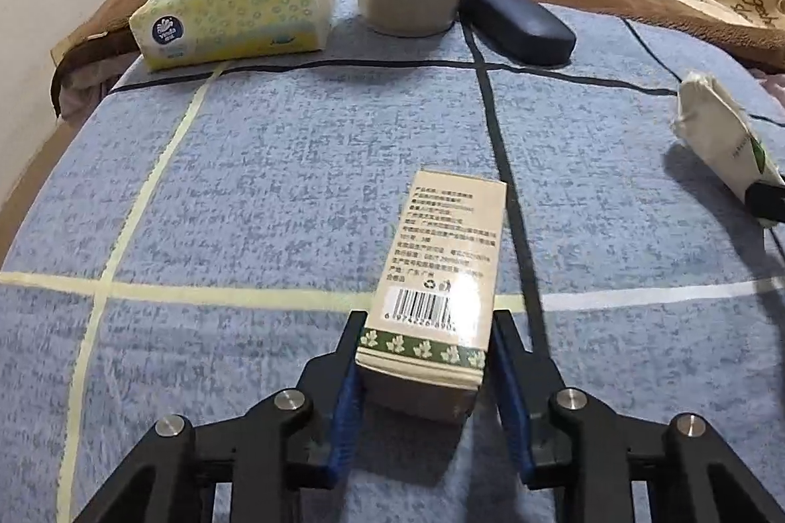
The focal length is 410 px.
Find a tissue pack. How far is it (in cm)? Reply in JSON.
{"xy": [237, 12], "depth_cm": 20.8}
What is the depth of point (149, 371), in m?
0.108
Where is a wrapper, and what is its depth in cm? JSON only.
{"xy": [724, 135], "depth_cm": 16.1}
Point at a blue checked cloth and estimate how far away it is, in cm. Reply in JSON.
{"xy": [279, 163], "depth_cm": 17.5}
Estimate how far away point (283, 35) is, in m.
0.225
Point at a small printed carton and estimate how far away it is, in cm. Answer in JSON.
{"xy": [437, 275], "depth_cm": 10.5}
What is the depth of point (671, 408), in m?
0.116
